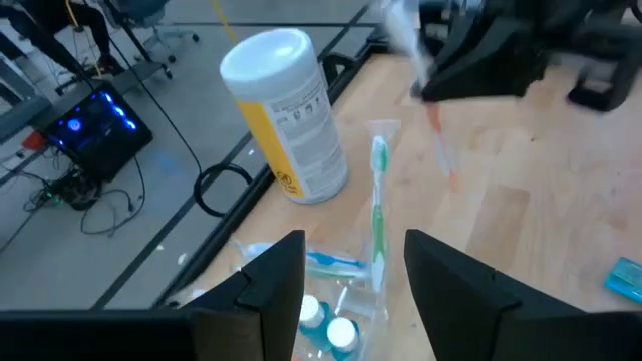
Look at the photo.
[request] Please say if the toothbrush seen at (379, 153) is on the left or right of the tool.
[reply] Right.
[request] vertical offset, wrist-cam image, gripper line to the small blue bottle seen at (342, 327)
In cm, please.
[reply] 14.4 centimeters down in the tool frame.
[request] depth from camera for the toothbrush seen at (379, 153)
In cm, please.
[reply] Depth: 27.6 centimeters.
